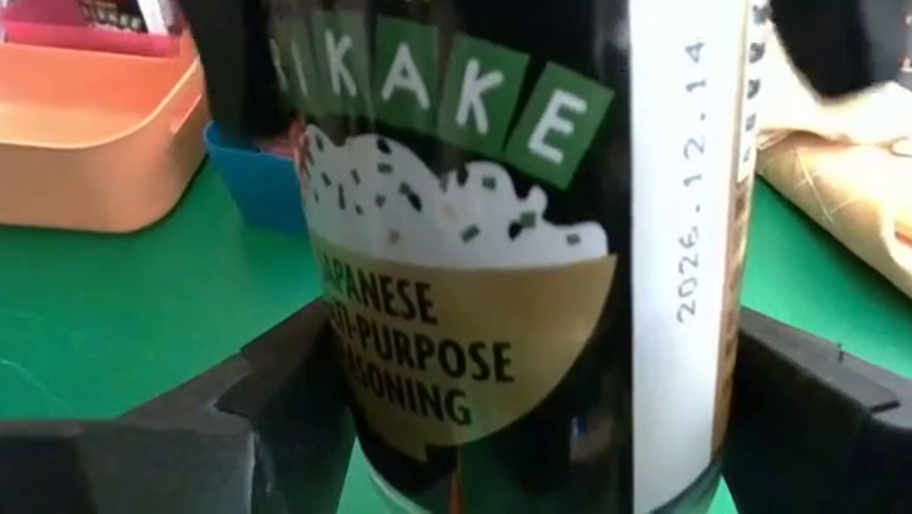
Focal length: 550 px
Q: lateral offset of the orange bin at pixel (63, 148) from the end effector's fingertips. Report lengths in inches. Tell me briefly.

Looks like 8 inches left.

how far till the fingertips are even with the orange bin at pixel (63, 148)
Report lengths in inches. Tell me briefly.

7 inches or so.

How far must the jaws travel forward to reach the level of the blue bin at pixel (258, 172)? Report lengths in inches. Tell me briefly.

The blue bin at pixel (258, 172) is 8 inches ahead.

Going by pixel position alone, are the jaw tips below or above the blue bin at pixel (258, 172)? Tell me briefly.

The jaw tips appear below the blue bin at pixel (258, 172) in the 2D image.

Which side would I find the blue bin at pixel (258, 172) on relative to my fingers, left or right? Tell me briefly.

From what I can see, left.

